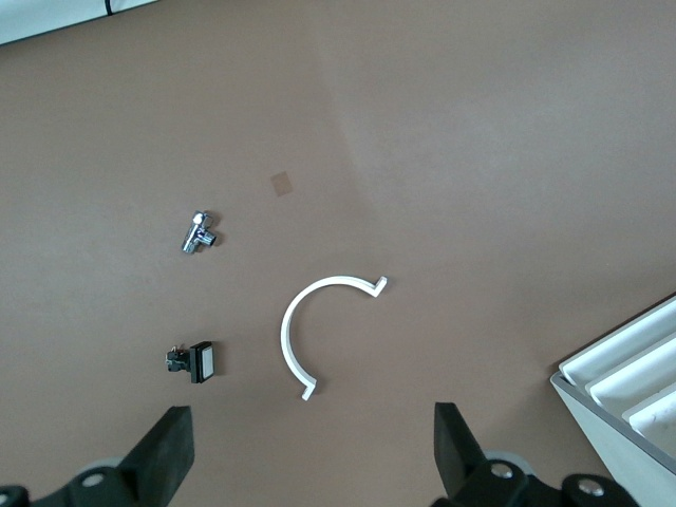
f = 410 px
(1) How far away from the viewer does the spot at x=44, y=438 sit in centimetres? Digits only.
Solution: 59.1
(2) Depth estimate for the spot at x=57, y=358, please. I need it in centimetres. Digits only.
Solution: 58.5
(3) the depth at the spot at x=579, y=436 in centimetres? Digits only.
Solution: 56.3
(4) Compute the depth of the spot at x=530, y=201 in camera coordinates. I need it in centimetres. Digits only.
Solution: 54.9
